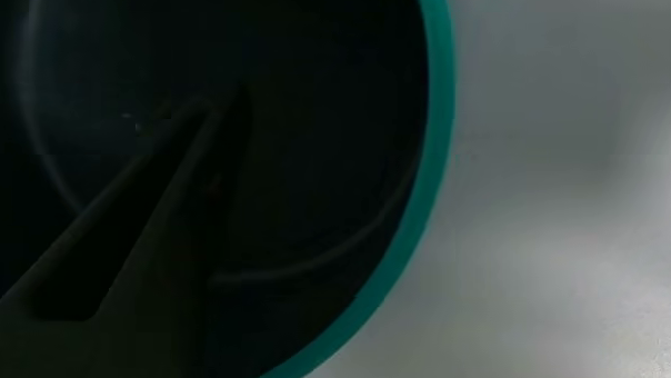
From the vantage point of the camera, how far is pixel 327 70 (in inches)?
6.84

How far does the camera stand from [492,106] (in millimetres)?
179

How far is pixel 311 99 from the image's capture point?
0.577ft

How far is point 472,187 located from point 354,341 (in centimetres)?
5.1

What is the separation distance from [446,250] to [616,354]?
51mm

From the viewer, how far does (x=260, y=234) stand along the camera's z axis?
7.23 inches

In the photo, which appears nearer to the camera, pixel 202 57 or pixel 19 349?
pixel 19 349

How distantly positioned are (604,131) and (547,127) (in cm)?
1.5

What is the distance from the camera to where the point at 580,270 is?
0.590ft

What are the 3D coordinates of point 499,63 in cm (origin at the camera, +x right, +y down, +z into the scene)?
(4.2, -3.1, 17.7)

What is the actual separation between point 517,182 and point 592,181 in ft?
0.06

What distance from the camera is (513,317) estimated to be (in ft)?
0.61

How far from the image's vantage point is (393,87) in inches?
6.73

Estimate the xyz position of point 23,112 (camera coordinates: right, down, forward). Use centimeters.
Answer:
(-7.1, -1.8, 18.1)

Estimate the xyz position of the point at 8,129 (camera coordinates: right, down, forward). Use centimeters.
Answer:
(-7.2, -1.4, 17.8)

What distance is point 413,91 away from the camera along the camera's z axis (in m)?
0.17

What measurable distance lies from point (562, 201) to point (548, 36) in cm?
4.2

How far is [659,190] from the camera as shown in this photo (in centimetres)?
17.3

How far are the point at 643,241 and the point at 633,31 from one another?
53 millimetres

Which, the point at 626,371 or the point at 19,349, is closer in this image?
the point at 19,349
